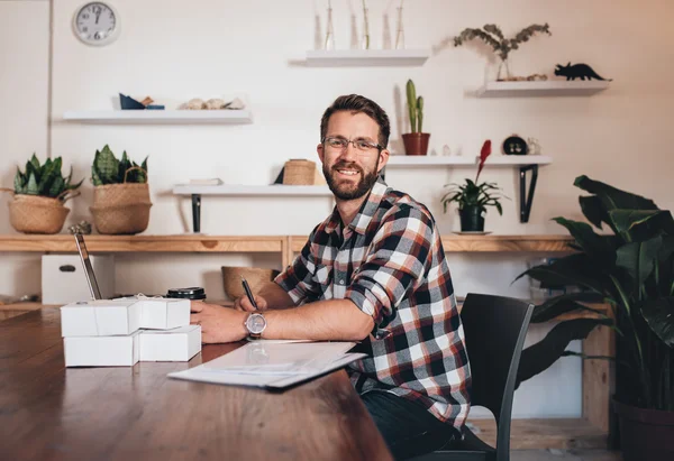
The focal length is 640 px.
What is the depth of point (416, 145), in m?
3.105
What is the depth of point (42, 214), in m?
2.932
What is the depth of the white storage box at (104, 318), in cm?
110.4
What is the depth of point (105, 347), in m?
1.124
